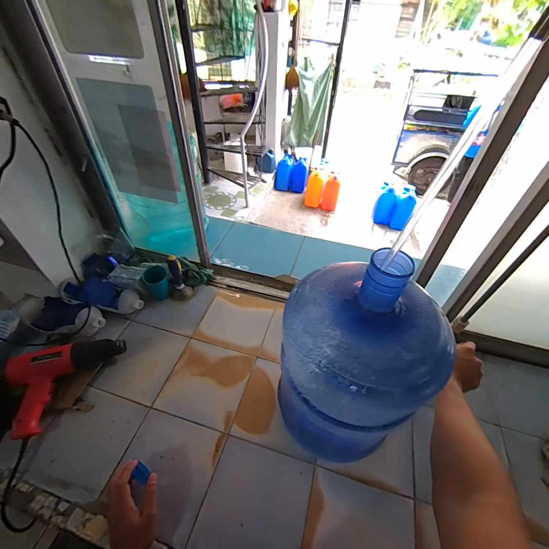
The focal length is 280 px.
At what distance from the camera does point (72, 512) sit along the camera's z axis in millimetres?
566

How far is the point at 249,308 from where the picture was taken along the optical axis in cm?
92.3

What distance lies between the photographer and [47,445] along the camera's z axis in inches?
25.30

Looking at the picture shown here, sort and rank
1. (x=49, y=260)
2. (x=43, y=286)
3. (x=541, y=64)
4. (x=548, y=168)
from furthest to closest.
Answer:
(x=43, y=286) → (x=49, y=260) → (x=548, y=168) → (x=541, y=64)

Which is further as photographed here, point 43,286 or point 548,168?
point 43,286

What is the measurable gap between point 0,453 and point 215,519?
497 millimetres

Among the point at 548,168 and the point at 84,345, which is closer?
the point at 548,168

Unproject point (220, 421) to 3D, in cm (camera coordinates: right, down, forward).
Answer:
(-12.8, 35.0, 67.5)

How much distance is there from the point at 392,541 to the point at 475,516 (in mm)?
373

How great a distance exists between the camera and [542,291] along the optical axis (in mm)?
684

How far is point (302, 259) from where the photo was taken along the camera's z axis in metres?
1.073

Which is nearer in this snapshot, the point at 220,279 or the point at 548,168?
the point at 548,168

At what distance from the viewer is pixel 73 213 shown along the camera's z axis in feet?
2.960

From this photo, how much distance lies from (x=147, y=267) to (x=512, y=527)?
96.8cm

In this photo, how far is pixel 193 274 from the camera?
944mm

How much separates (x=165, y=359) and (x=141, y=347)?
9.4cm

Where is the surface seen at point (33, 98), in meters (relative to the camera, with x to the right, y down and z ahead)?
(-0.601, -0.438, 0.707)

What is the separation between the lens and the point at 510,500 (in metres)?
0.292

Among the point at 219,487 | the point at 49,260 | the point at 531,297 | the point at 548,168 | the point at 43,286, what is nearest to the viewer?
the point at 548,168

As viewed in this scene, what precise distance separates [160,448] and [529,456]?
2.783 ft

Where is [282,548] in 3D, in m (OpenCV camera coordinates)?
(0.014, 0.510, 0.528)

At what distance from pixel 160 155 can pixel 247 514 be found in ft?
2.864

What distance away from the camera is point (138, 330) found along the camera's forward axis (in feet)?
2.827
